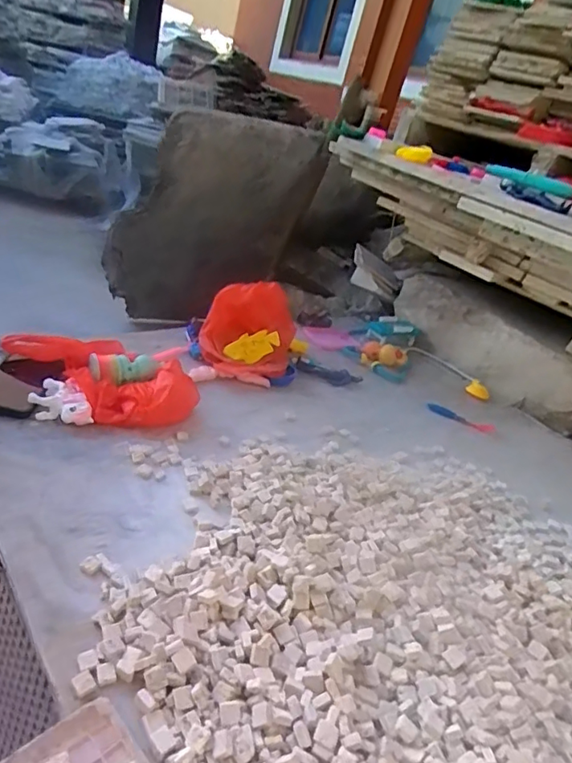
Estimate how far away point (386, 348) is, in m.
1.14
